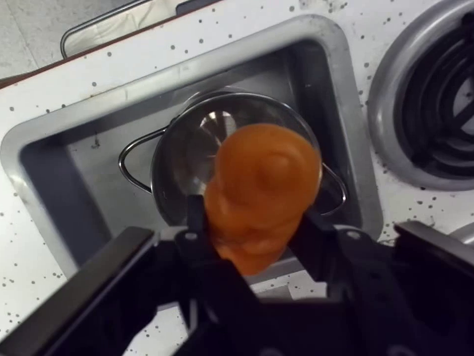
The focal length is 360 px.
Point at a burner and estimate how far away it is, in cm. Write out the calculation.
Location: (458, 154)
Opposite edges: (449, 32), (449, 177)
Size in the image = 177 - 32 = 145 px
True size ≈ 9.9 cm
Depth = focal length · true size / size in the image = 360 · 9.9 / 145 = 24.6 cm
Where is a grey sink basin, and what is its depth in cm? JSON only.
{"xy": [288, 63], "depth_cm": 26.4}
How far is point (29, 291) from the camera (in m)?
0.318
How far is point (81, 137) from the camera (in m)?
0.324
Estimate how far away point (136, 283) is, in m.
0.110
